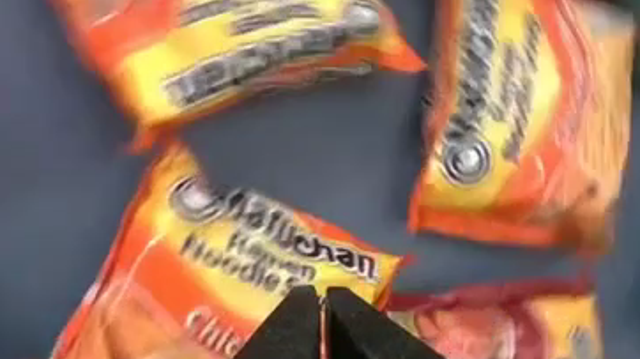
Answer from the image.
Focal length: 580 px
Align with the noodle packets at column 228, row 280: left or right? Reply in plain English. Left, I think.
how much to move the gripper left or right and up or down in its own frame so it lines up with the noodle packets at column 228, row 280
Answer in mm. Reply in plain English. Shift 26 mm to the left and 42 mm down.
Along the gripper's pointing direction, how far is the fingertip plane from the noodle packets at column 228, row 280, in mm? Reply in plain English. About 96 mm, forward only.
